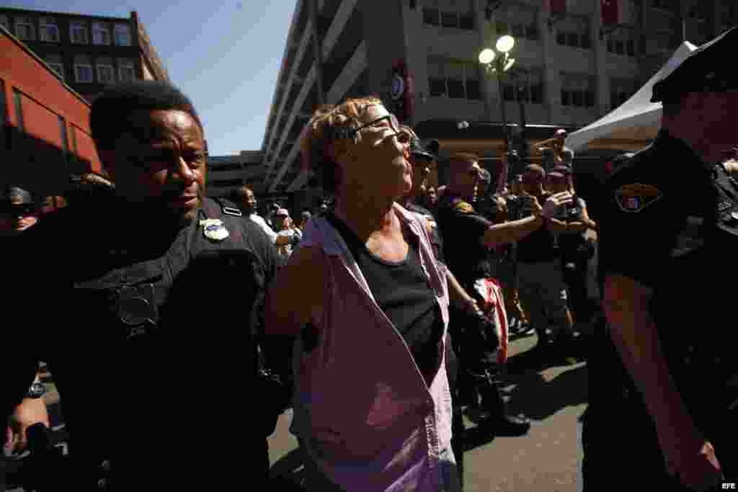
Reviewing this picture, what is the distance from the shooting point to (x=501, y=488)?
2668 mm

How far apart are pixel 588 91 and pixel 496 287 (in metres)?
24.6

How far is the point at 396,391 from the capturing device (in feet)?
4.63

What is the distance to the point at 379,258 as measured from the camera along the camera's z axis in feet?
5.07

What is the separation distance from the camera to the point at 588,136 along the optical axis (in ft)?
25.4

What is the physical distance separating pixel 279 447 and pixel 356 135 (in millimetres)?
3035

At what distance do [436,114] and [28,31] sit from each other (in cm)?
4561

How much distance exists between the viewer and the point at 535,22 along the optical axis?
20828 millimetres

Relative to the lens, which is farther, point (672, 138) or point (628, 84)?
point (628, 84)

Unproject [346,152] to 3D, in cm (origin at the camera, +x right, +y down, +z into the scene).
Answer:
(-9, -39, 161)

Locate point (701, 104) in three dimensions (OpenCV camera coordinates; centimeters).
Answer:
(110, -47, 129)

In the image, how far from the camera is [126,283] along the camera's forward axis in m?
1.02

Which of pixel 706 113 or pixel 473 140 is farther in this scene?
pixel 473 140

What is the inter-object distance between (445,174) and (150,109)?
236 centimetres

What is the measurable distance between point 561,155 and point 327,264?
3.62m

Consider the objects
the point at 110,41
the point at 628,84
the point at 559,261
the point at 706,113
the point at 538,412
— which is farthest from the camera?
the point at 110,41

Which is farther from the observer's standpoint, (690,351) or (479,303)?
(479,303)

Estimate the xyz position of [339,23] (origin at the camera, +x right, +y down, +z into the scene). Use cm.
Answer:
(-179, -1334, 2347)

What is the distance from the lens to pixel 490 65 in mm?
10422

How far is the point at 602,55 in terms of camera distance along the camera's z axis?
22453 mm

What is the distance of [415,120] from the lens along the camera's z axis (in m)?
17.5

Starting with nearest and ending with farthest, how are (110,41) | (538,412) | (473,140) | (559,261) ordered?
(538,412)
(559,261)
(473,140)
(110,41)

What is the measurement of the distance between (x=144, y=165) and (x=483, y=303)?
2.27m
